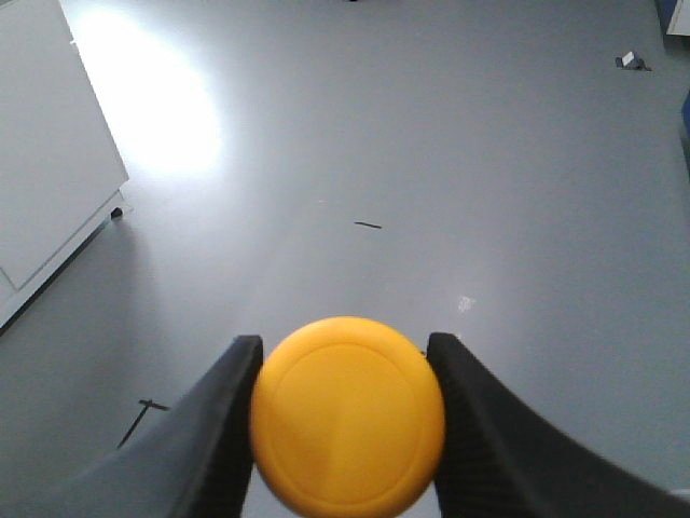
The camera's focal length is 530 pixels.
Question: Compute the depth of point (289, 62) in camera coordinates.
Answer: 2.51 m.

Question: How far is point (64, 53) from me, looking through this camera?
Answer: 1.39 m.

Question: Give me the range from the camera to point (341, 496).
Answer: 0.09 m.

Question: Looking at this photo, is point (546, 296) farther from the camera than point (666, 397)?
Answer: Yes.

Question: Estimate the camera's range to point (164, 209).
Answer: 1.77 m.

